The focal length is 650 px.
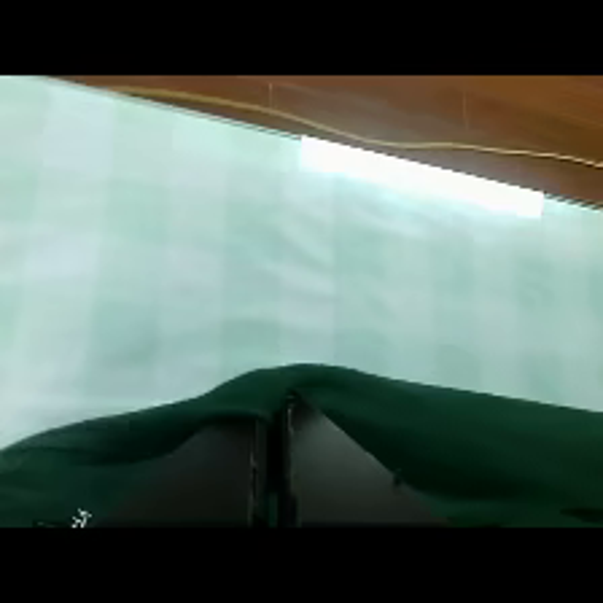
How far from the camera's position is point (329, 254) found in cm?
42.7

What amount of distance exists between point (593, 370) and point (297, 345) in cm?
23.5

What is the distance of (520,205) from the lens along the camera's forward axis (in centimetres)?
49.8

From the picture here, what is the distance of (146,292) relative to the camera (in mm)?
377

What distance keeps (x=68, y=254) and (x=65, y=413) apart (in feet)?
0.294

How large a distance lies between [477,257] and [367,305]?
0.100 metres

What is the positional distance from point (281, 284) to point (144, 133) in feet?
0.416

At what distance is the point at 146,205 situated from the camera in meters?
0.390

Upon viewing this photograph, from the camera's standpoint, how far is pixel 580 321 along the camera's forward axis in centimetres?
48.5

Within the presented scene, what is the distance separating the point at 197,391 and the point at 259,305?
0.220 ft

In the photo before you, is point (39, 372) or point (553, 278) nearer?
point (39, 372)

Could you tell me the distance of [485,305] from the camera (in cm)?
45.9

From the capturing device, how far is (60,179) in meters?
0.375

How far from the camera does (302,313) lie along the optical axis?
41.1 cm

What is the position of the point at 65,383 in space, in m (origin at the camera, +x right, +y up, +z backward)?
(-0.115, -0.039, -0.347)

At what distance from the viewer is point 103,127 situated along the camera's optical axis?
15.45 inches

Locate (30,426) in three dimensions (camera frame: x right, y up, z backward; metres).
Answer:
(-0.130, -0.059, -0.335)

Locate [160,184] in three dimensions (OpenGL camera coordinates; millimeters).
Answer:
(-74, 78, -397)

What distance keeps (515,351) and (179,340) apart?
0.244 metres
